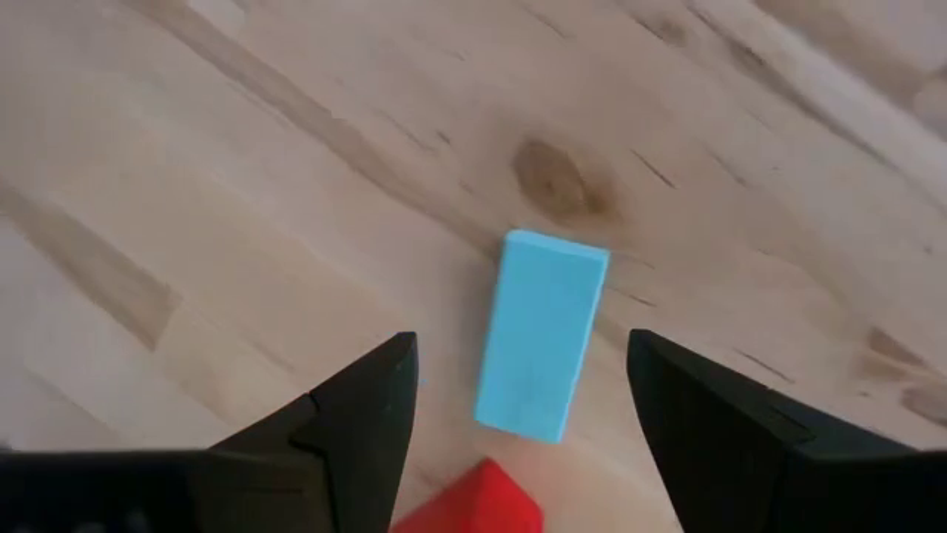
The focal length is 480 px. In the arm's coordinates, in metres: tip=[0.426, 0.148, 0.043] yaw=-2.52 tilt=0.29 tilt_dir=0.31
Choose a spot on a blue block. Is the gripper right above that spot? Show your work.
Blue block: at (551, 282)
Going straight down, the gripper lands at: (550, 303)
Gap right in the picture ≈ 0.000 m
Gap up in the picture ≈ 0.006 m
Picture right, in the arm's axes = (cos(yaw), sin(yaw)) = (cos(-2.52), sin(-2.52)) = (-0.813, -0.582)
Picture up, in the arm's axes = (-sin(yaw), cos(yaw)) = (0.582, -0.813)
Move = gap right * picture right + gap up * picture up = 0.000 * (-0.813, -0.582) + 0.006 * (0.582, -0.813) = (0.003, -0.005) m
New position = tip + move = (0.426, 0.148) + (0.003, -0.005) = (0.429, 0.143) m
Length of the move = sqrt(0.003^2 + (-0.005)^2) = 0.006 m
Lined up (within 0.02 m)? 0.006 < 0.02, so yes
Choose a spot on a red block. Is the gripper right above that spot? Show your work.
Red block: at (481, 505)
Going straight down, the gripper lands at: (550, 303)
Gap right in the picture ≈ -0.017 m
Gap up in the picture ≈ -0.065 m
Picture right, in the arm's axes = (cos(yaw), sin(yaw)) = (cos(-2.52), sin(-2.52)) = (-0.813, -0.582)
Picture up, in the arm's axes = (-sin(yaw), cos(yaw)) = (0.582, -0.813)
Move = gap right * picture right + gap up * picture up = -0.017 * (-0.813, -0.582) + (-0.065) * (0.582, -0.813) = (-0.024, 0.063) m
New position = tip + move = (0.426, 0.148) + (-0.024, 0.063) = (0.402, 0.211) m
Length of the move = sqrt((-0.024)^2 + 0.063^2) = 0.067 m
Lined up (within 0.02 m)? 0.067 >= 0.02, so no
